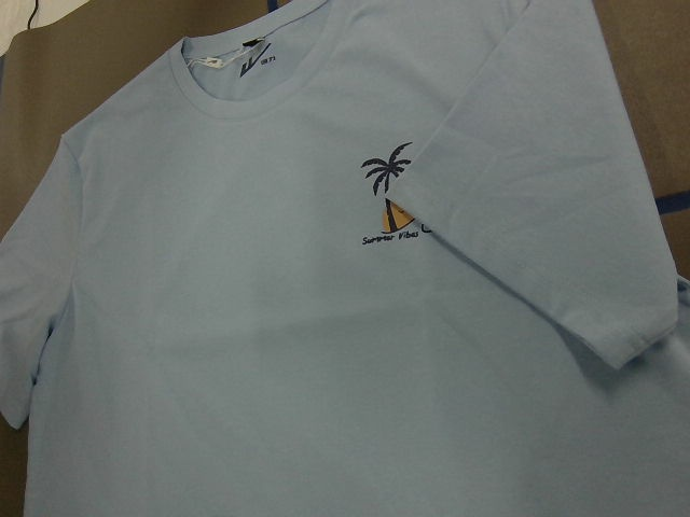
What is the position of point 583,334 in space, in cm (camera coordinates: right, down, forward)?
(12.7, 4.2, 26.7)

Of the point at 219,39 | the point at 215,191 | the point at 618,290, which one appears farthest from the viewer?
the point at 219,39

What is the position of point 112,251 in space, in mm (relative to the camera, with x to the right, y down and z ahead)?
(-211, -5, 450)

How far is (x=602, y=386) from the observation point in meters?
0.262

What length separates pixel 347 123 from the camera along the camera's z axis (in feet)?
1.221

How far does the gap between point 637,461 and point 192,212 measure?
0.353 metres

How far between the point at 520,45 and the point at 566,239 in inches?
5.24

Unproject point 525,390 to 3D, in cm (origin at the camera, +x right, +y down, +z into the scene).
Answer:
(10.0, 7.4, 27.7)

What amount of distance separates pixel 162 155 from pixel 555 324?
0.357 m

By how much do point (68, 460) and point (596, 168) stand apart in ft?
1.477

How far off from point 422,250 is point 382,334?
0.060 meters

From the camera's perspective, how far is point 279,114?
0.403 m

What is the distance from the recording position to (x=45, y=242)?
49.5cm

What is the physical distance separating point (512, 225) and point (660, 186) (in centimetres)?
8.0

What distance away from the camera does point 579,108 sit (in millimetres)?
294

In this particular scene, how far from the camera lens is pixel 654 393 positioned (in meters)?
0.252

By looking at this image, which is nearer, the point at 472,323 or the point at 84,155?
the point at 472,323

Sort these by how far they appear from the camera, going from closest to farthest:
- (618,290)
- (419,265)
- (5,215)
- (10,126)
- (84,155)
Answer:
(618,290) < (419,265) < (84,155) < (5,215) < (10,126)

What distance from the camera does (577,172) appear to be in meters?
0.287

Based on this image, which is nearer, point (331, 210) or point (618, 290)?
point (618, 290)

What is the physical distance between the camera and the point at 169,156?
447 millimetres

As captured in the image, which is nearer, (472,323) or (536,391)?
(536,391)

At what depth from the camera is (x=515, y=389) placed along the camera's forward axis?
0.916 feet
